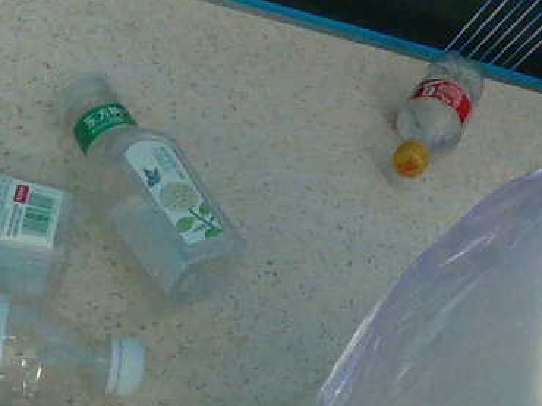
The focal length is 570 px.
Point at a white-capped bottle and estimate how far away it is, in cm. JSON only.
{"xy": [164, 213], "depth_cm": 33.4}
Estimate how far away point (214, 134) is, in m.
0.45
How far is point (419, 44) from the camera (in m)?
0.64
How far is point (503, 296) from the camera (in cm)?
7.4
